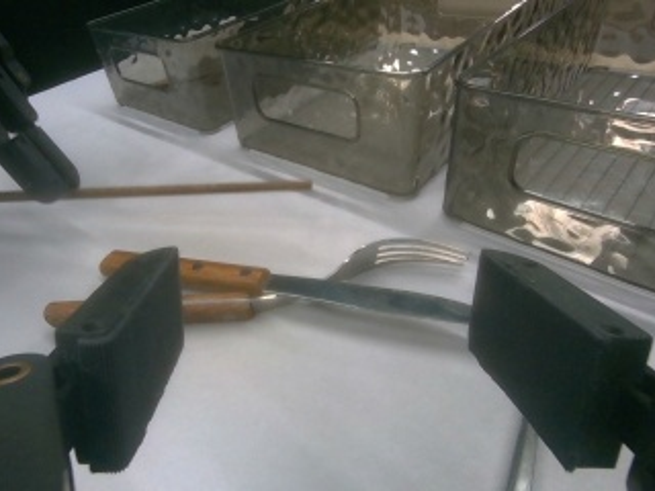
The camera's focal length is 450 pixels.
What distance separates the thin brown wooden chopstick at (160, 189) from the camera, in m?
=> 0.300
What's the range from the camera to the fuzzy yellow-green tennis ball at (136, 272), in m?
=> not in view
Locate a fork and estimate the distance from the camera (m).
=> (400, 250), 0.227 m
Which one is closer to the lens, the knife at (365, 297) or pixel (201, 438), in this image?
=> pixel (201, 438)
